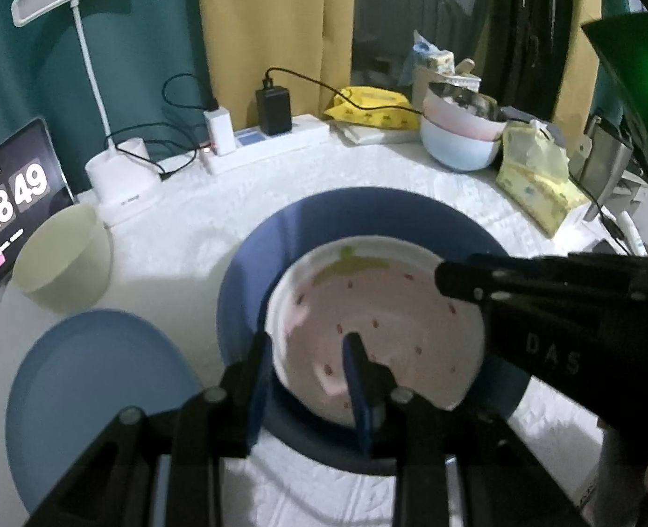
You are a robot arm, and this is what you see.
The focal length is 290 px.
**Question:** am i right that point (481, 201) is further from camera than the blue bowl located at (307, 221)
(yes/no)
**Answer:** Yes.

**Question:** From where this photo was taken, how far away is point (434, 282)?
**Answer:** About 16 centimetres.

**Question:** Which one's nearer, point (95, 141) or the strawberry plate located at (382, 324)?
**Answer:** The strawberry plate located at (382, 324).

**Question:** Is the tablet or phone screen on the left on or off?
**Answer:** The screen is on and shows large digits.

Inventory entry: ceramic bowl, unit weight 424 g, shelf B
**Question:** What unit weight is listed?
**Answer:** 424 g

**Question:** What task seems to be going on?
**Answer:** Stacking or sorting dishes

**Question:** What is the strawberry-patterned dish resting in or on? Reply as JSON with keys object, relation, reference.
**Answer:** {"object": "strawberry-patterned dish", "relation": "on", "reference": "large dark blue dish"}

